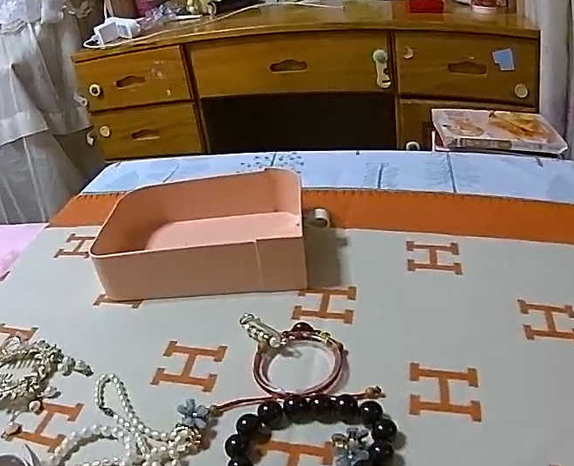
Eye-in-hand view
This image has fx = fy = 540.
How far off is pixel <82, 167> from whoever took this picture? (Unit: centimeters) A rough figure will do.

Around 157 cm.

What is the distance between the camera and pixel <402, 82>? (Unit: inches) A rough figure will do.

I'd say 47 in.

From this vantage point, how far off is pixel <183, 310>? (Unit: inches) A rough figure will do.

The camera is 16 in from pixel <183, 310>.

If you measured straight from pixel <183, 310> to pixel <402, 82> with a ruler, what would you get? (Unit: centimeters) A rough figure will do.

It's about 95 cm.

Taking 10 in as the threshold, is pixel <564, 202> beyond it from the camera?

yes

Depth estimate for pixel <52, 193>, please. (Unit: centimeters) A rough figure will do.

Roughly 146 cm.

